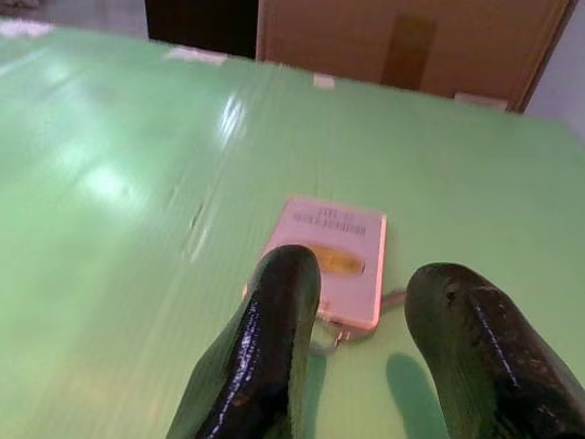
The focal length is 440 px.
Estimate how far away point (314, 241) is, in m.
0.21
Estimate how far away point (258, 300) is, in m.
0.07
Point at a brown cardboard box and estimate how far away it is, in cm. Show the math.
Position in the image: (443, 48)
Edge pixels: (257, 55), (548, 55)
Size in pixels = 548 - 257 = 291 px
Actual size ≈ 35.4 cm
Distance = focal length * actual size / size in pixels = 440 * 35.4 / 291 = 53.5 cm
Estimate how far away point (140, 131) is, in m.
0.29
